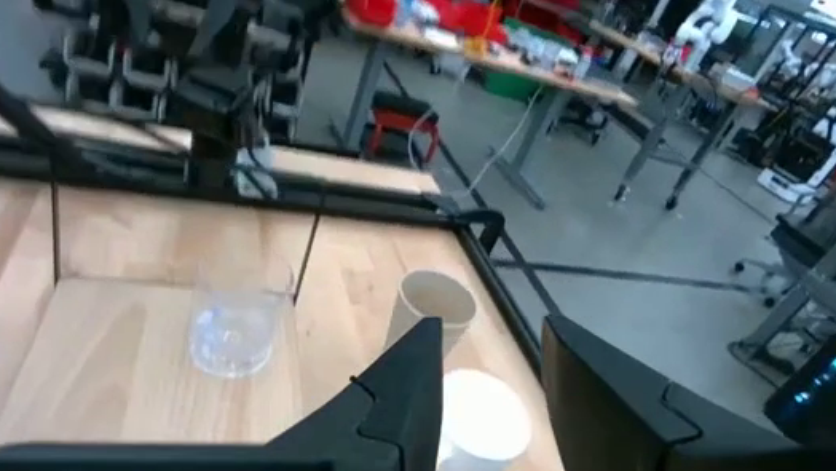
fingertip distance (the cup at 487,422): 31.9 centimetres
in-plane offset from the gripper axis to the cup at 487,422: 2.5 centimetres to the right, then 21.4 centimetres down
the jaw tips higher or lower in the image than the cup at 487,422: higher
